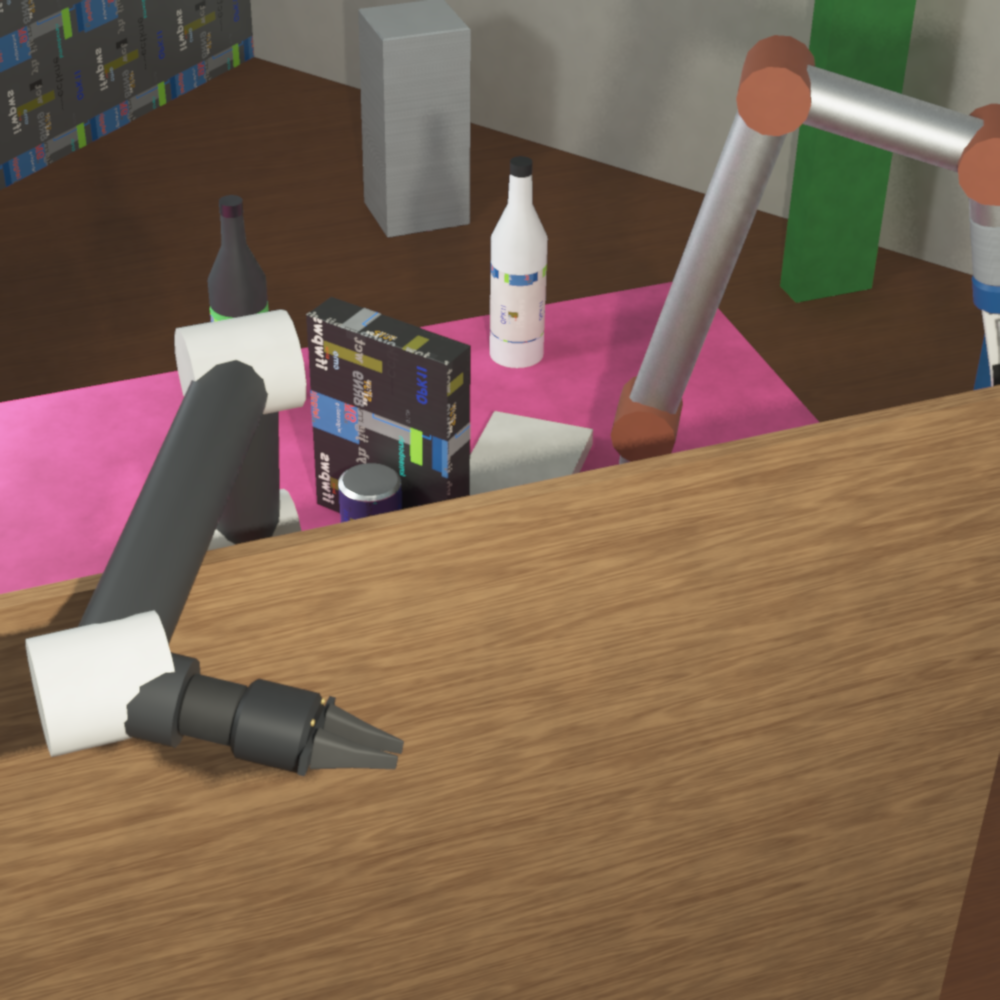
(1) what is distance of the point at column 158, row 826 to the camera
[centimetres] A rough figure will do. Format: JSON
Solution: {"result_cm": 184}
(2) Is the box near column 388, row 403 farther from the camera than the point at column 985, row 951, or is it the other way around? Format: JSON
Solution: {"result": "point at column 985, row 951"}
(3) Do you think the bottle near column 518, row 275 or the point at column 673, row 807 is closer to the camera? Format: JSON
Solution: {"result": "point at column 673, row 807"}
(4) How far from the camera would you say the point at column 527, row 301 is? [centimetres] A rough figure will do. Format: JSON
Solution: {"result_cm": 256}
